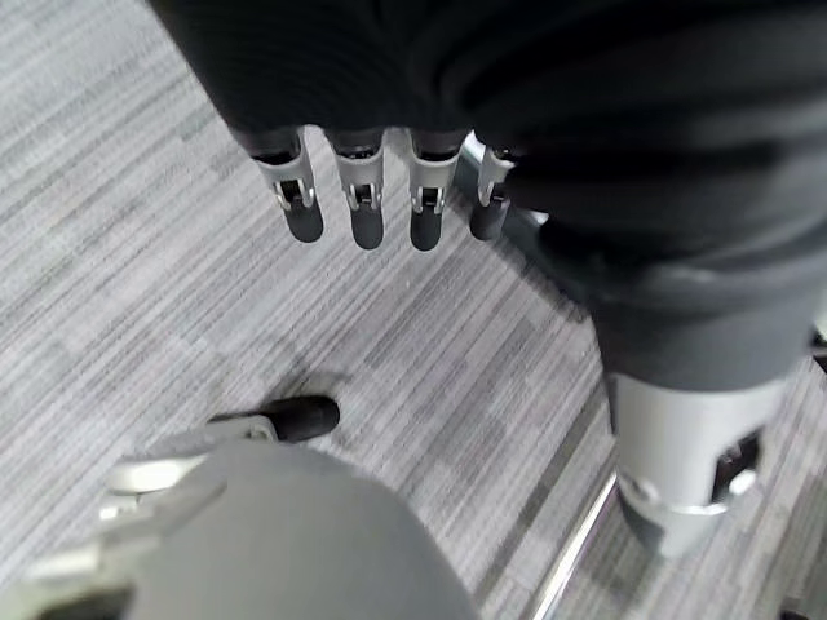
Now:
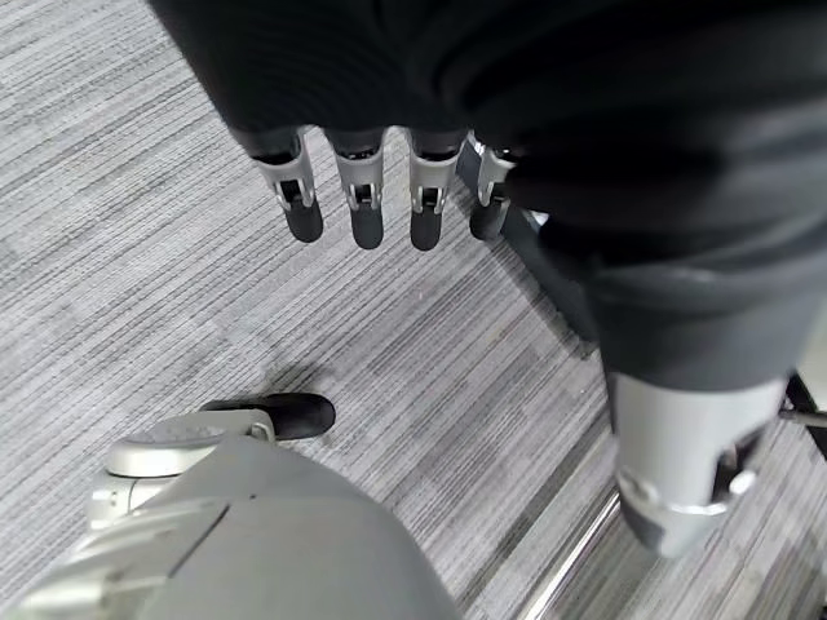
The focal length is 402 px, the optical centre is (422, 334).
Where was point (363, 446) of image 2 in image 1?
[372, 438]
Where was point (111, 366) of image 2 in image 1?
[110, 395]
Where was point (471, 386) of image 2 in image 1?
[470, 366]
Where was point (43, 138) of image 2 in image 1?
[8, 181]
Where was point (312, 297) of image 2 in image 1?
[298, 300]
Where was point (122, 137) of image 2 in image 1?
[86, 169]
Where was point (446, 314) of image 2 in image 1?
[435, 297]
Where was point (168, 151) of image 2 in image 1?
[134, 177]
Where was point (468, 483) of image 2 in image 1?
[481, 460]
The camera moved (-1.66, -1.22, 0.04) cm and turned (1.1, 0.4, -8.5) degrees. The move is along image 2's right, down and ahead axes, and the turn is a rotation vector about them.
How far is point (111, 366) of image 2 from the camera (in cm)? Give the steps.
Match in image 1: (110, 395)
Lens distortion: small
With the camera's turn undone = (110, 395) rotated by (-1.1, -0.4, 8.5) degrees = (99, 356)
Disparity in x = 99 - 111 = -12 px
Pixels from centre = 99 - 422 = -323 px
Depth = (focal length * move right - pixels from centre * move ahead) / disparity = (402 * (-1.66) - (-323) * 0.04) / (-12) = (-667.32 - (-12.92)) / (-12) = -654.4 / (-12) = 54.5 cm
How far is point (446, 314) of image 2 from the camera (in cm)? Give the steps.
Match in image 1: (435, 297)
Lens distortion: small
With the camera's turn undone = (435, 297) rotated by (-1.1, -0.4, 8.5) degrees = (437, 307)
Disparity in x = 437 - 446 = -9 px, too small to triangulate
Depth by eye ≈ 71.7 cm
